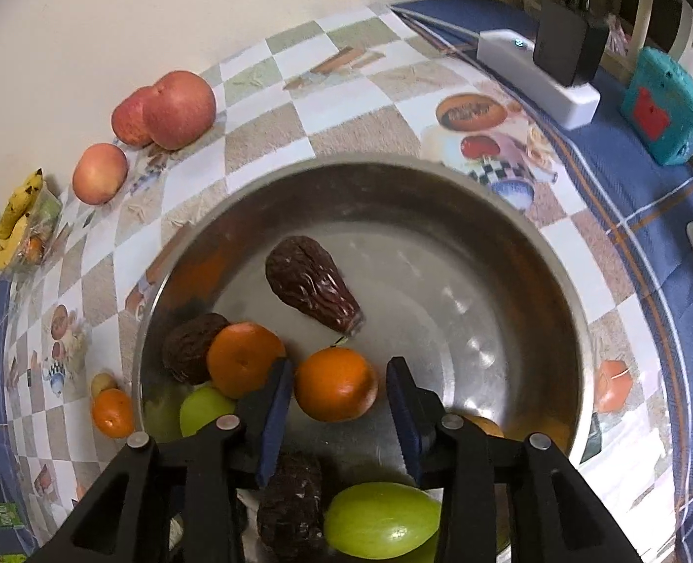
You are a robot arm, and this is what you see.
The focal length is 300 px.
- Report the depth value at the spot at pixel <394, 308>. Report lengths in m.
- Depth: 0.154 metres.
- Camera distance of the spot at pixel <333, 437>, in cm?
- Approximately 13.9 centimetres.
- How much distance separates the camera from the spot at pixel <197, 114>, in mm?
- I'd say 219 millimetres.
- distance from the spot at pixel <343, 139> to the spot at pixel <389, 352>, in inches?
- That's roughly 5.5 inches.
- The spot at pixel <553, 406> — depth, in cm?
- Maybe 10.3 centimetres.
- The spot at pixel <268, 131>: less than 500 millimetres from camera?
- Yes.
